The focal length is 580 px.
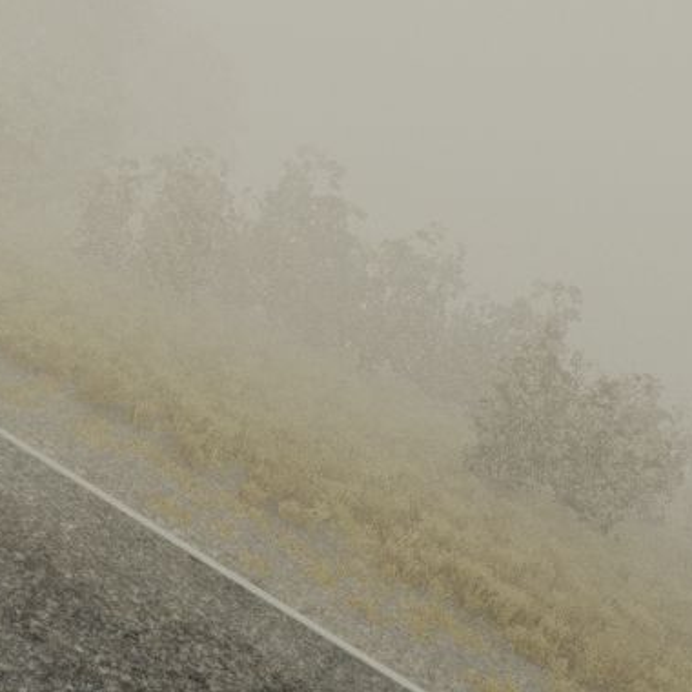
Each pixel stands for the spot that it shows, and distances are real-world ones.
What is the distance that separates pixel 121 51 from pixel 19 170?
9.84m

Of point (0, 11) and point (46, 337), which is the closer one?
point (46, 337)

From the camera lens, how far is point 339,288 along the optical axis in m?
24.6

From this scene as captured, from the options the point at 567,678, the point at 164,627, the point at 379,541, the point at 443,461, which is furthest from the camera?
the point at 443,461

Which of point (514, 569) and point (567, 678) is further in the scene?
point (514, 569)

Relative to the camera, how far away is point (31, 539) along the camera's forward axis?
538 centimetres

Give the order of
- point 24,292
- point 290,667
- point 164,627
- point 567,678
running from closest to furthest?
1. point 164,627
2. point 290,667
3. point 567,678
4. point 24,292

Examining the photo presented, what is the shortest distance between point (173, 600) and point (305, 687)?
4.69 feet

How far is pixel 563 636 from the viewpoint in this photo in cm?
889

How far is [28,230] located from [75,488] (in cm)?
1676

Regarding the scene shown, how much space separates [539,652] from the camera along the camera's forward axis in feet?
27.5

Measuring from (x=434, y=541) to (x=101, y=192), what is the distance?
15227 millimetres

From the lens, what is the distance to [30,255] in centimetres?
1682

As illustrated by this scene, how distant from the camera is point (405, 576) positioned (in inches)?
342

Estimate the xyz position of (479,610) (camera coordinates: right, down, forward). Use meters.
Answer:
(2.02, 3.99, 9.11)

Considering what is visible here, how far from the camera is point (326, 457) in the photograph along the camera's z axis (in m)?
11.7

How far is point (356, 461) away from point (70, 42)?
76.7ft

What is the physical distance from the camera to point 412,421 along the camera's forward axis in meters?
20.4

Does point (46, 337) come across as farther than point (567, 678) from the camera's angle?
Yes

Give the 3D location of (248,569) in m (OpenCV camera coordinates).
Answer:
(-1.17, 2.64, 7.08)

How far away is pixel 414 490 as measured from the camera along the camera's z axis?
1239 cm

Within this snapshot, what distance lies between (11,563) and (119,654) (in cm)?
125
